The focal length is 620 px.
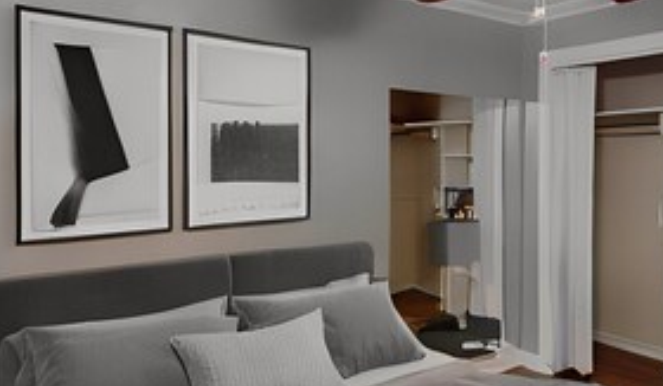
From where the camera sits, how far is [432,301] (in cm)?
624

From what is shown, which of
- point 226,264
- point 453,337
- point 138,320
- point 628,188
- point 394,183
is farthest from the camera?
point 394,183

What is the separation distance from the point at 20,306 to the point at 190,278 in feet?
2.04

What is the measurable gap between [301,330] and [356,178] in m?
1.22

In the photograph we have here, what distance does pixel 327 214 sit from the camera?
3.66 meters

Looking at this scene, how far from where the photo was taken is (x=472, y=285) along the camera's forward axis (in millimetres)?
4739

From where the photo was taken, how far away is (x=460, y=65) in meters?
4.09

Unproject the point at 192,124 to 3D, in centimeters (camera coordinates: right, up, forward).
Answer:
(-61, 34, 326)

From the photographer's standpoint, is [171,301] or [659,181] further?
[659,181]

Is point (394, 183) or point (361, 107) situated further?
point (394, 183)

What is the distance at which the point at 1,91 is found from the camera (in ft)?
9.54

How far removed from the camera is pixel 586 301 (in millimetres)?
4163

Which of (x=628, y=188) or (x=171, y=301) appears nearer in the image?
(x=171, y=301)

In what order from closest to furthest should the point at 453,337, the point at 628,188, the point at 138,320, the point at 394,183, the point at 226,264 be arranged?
the point at 138,320 → the point at 226,264 → the point at 453,337 → the point at 628,188 → the point at 394,183

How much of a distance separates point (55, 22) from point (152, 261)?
1.10 m

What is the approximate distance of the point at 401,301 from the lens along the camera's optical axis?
628 cm

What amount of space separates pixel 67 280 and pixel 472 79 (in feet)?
8.46

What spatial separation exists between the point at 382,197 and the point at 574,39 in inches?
69.0

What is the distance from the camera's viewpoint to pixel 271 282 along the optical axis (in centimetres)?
334

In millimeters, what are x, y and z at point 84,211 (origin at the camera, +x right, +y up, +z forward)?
(-989, -68, 3060)

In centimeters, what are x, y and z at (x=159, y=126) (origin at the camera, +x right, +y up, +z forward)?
(-73, 32, 318)

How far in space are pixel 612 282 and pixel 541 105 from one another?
5.58 ft

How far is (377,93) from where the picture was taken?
3788 millimetres
